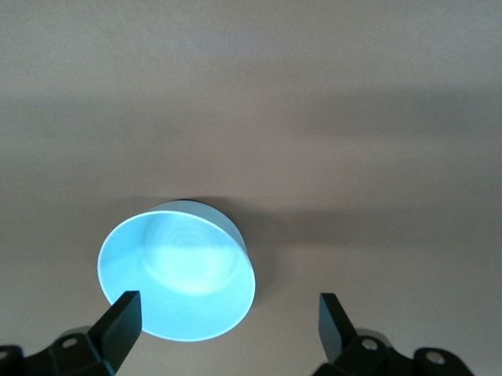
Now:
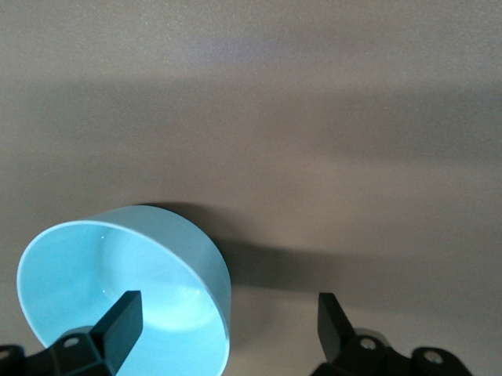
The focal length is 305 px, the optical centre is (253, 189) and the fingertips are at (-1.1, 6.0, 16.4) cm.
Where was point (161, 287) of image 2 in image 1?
[190, 258]
